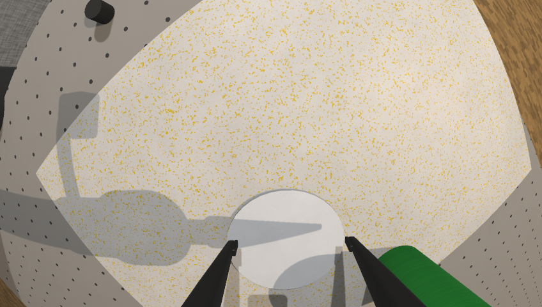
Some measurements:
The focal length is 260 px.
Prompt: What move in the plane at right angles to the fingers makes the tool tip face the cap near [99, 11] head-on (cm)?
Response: Left by 14.3 cm / up by 17.1 cm

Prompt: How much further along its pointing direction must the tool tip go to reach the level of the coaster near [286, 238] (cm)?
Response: 2.4 cm

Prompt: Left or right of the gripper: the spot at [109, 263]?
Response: Left

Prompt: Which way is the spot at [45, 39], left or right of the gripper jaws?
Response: Left

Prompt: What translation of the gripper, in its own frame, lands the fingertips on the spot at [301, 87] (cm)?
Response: Right by 0.7 cm / up by 10.7 cm / forward by 2.5 cm

